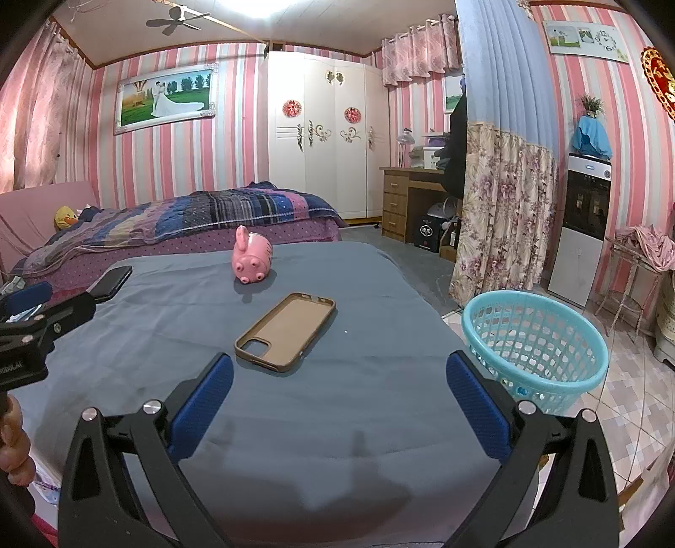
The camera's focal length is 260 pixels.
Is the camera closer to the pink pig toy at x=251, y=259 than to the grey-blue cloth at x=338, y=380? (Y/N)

N.

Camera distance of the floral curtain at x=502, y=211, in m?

1.070 m.

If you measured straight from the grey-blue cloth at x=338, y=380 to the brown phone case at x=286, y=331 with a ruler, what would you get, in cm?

10.1 cm.

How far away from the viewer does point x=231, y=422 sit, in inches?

7.4 in.

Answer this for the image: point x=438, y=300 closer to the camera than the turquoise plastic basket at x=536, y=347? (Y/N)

N.

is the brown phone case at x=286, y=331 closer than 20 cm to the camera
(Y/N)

N.

